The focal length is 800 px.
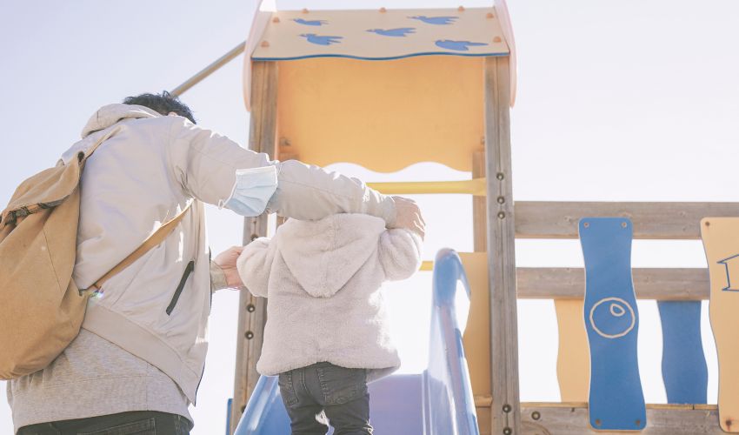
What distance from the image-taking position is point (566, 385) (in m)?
4.55

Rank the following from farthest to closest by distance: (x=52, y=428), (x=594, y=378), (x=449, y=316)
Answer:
(x=594, y=378) > (x=449, y=316) > (x=52, y=428)

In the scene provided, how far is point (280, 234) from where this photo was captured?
8.53 ft

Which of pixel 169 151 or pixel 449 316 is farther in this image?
pixel 449 316

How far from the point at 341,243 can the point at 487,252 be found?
6.21ft

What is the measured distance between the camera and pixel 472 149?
18.4 ft

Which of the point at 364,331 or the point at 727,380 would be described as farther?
the point at 727,380

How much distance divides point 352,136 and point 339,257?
3.11 metres

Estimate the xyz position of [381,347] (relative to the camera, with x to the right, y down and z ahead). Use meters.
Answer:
(0.04, 0.40, 2.45)

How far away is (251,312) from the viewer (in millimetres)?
4020

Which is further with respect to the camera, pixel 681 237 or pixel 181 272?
pixel 681 237

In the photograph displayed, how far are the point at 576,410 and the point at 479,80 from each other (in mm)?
2115

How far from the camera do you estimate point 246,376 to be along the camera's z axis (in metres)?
3.91

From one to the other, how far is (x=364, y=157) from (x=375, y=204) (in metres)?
3.41

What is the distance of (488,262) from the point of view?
420cm

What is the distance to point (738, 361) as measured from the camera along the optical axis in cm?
405

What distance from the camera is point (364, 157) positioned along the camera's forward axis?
18.7 feet

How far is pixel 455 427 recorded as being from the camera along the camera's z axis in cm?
272

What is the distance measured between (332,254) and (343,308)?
0.17m

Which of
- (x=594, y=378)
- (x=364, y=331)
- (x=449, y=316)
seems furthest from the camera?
(x=594, y=378)

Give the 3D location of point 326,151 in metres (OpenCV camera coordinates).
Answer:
(-0.30, -0.46, 5.59)

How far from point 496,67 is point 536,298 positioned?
4.41 feet

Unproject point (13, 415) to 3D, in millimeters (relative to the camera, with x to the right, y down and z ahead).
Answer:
(-740, 411, 1668)
